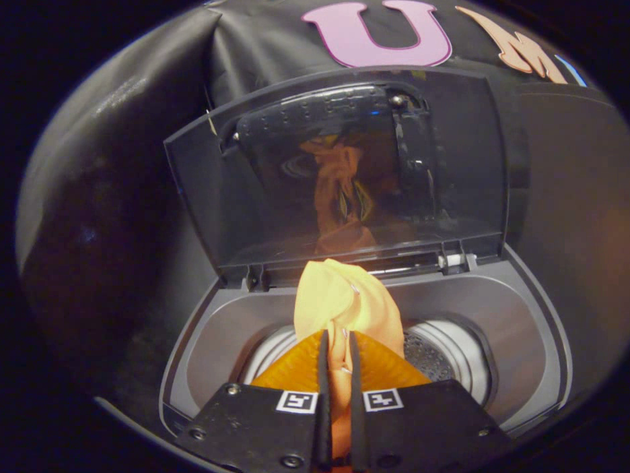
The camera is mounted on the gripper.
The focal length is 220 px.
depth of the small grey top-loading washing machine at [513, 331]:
0.115 m
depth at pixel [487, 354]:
0.137 m
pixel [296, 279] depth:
0.241 m
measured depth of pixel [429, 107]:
0.138 m
